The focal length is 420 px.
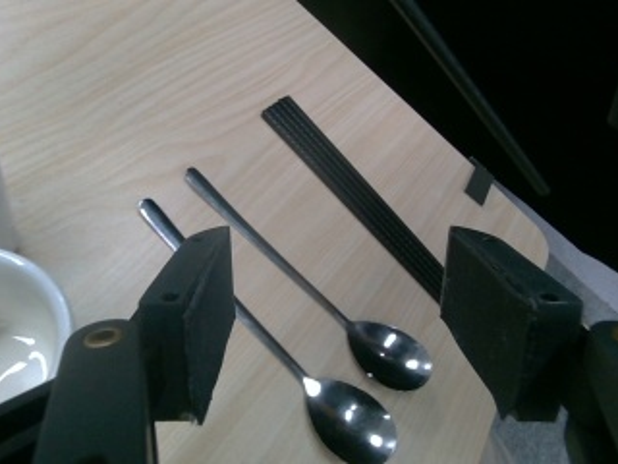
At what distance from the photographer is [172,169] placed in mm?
249

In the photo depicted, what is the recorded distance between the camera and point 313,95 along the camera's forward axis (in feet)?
1.10

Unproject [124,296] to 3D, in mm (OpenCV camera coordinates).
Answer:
(-91, 32, 204)

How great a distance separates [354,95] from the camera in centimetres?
35.9

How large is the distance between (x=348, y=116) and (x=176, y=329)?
29.9 centimetres

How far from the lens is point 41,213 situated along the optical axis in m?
0.20

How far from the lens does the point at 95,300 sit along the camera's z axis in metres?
0.20

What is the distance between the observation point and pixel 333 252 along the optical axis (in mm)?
272

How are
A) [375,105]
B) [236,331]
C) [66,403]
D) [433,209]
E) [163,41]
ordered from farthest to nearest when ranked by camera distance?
[375,105], [433,209], [163,41], [236,331], [66,403]

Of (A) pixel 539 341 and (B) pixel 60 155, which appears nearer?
(A) pixel 539 341

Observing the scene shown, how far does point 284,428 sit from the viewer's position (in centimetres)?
20.8

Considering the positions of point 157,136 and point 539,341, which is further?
point 157,136

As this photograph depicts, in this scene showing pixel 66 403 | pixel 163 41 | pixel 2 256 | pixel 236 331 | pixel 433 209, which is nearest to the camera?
pixel 66 403

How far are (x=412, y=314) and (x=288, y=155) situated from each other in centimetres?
13.6

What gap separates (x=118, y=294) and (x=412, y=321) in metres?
0.18

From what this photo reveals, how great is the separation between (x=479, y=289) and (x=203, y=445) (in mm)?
157

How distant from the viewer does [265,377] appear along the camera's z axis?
0.22m

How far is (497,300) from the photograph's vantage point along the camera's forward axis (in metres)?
0.08

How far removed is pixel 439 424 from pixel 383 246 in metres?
0.12

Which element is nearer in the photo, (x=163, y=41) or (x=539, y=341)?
(x=539, y=341)

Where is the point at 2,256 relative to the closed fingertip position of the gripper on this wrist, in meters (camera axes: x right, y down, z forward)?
(-0.103, 0.000, 0.014)

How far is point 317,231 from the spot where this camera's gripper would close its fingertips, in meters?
0.16

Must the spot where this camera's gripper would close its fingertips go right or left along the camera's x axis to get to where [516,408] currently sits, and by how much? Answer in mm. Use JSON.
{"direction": "right", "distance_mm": 30}

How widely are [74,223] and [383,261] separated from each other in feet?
0.62

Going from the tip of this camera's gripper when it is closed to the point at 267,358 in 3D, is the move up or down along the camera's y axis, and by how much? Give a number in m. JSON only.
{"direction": "down", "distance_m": 0.059}

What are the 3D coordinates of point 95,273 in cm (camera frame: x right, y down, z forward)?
(-10.5, 2.0, 20.2)

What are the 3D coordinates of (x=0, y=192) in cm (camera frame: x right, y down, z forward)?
(-11.3, -1.5, 14.9)
